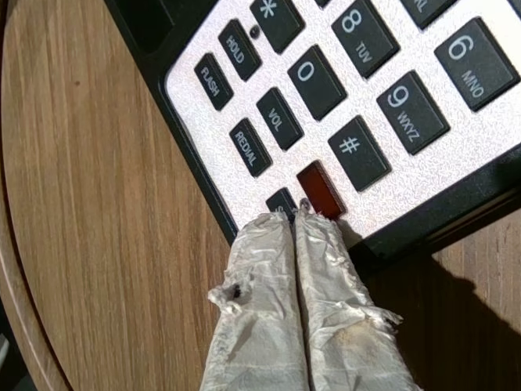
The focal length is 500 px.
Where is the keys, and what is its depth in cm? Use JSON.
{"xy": [317, 84], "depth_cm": 11.8}
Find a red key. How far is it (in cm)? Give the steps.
Position in the image: (321, 190)
Endpoints: (306, 167), (335, 219)
Apparent size = √((335 − 306)² + (219 − 167)²) = 60 px
Real size ≈ 1.5 cm
Distance = focal length × real size ÷ apparent size = 500 × 1.5 ÷ 60 = 12.5 cm
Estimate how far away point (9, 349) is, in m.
0.493
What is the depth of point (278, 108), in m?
0.127
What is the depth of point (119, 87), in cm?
21.1
